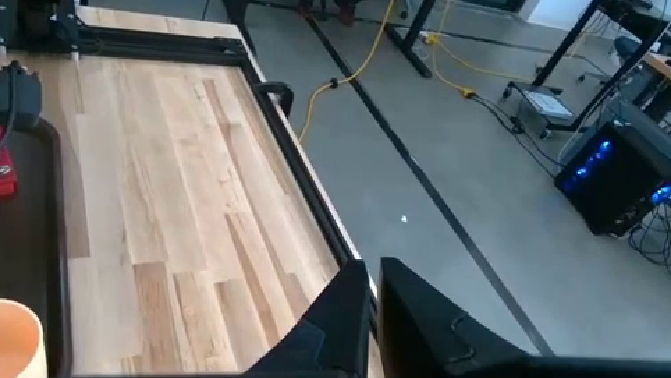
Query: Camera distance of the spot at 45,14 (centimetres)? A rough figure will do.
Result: 73
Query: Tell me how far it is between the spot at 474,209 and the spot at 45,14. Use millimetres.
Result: 2050
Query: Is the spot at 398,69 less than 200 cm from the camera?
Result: no
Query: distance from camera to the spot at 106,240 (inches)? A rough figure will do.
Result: 21
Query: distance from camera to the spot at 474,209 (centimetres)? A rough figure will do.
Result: 235
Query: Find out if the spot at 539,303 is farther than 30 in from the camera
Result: yes
